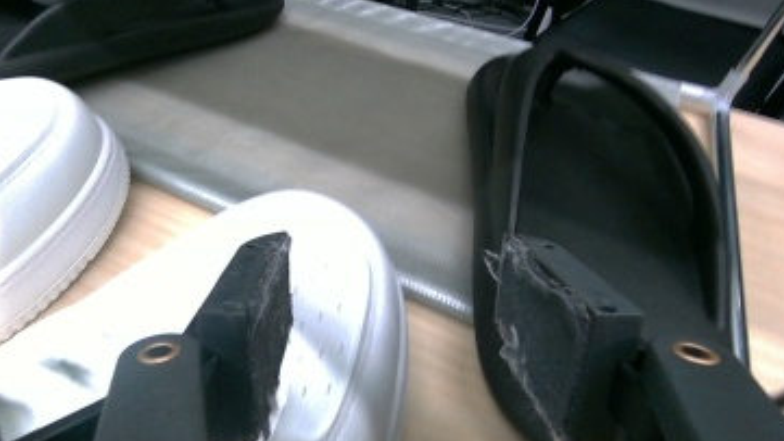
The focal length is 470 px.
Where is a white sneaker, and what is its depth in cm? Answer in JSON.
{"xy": [9, 161], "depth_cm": 17.0}
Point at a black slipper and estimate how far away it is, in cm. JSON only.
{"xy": [596, 181], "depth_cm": 23.5}
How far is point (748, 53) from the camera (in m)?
0.312
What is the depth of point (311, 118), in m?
0.291
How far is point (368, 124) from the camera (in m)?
0.291
